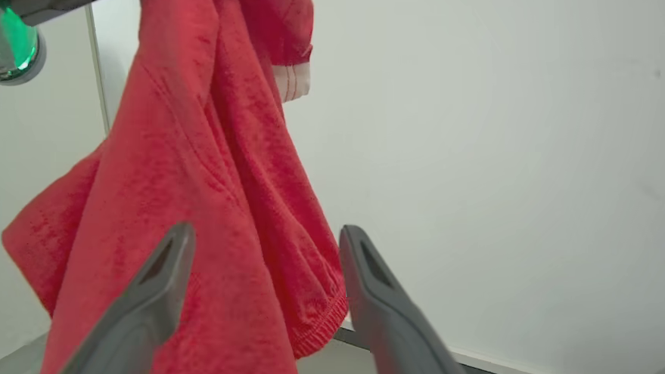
<question>checking depth order, point (582, 258) or point (251, 245) nearer the camera?</question>
<answer>point (251, 245)</answer>
<question>camera to point (591, 216) distance pls
Use centimetres.</question>
<answer>63.1</answer>
<question>Depth check: is point (210, 5) in front of point (29, 350) from the camera's point of view? True or false?</question>
<answer>True.</answer>
<question>depth from camera for point (179, 47)
Use centimetres.</question>
<answer>14.2</answer>
<question>Check whether the distance from the camera to point (52, 95) is below 120 cm. True or false?</question>
<answer>True.</answer>
<question>Measure how far point (210, 5) and point (52, 95) are from each other. Use centimetres.</question>
<answer>77.3</answer>
<question>What distance is there between point (251, 245) and point (591, 216), in centimetres?</question>
<answer>65.2</answer>
